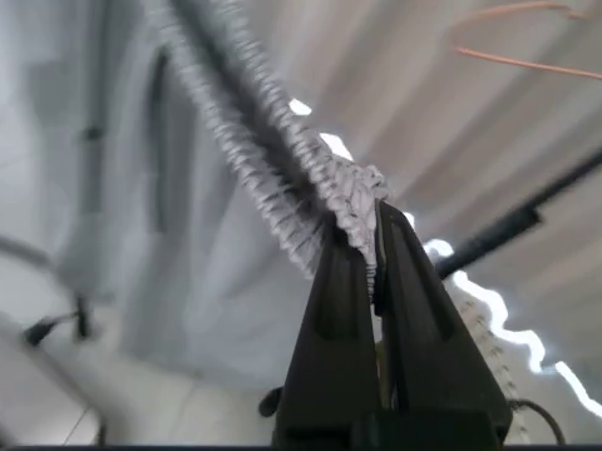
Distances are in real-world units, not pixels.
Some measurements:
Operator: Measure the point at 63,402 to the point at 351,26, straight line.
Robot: The point at 351,26 lies at a distance from the point at 63,402 of about 3.9 feet.
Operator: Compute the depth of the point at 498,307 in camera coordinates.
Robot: From the lens, the point at 498,307 is about 4.7 feet away.
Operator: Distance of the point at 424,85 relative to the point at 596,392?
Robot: The point at 596,392 and the point at 424,85 are 4.1 feet apart.
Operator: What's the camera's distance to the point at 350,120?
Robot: In camera coordinates, the point at 350,120 has a depth of 4.7 feet.
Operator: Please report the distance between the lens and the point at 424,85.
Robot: The point at 424,85 lies at roughly 3.9 feet from the camera.
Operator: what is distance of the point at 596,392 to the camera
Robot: The point at 596,392 appears at a camera distance of 4.4 feet.
